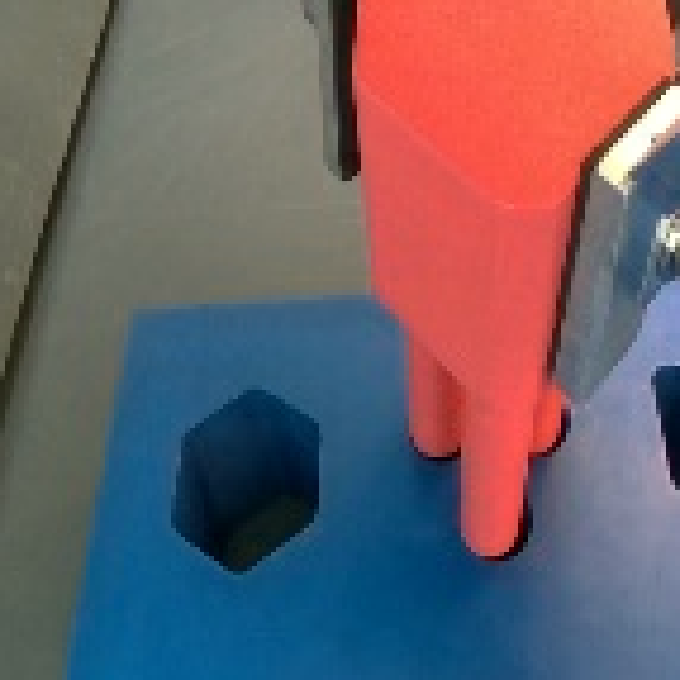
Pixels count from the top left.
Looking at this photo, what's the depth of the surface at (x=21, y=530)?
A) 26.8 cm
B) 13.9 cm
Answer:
A
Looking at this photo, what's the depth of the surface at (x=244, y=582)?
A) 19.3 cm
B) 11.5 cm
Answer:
A
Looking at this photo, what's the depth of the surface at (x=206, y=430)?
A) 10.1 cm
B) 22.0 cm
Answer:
B
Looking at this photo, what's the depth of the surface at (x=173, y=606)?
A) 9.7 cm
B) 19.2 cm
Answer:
B
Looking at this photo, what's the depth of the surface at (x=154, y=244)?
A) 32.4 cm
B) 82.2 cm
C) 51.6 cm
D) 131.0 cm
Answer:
A
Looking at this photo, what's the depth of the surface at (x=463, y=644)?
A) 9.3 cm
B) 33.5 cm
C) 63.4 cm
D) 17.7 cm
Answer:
D
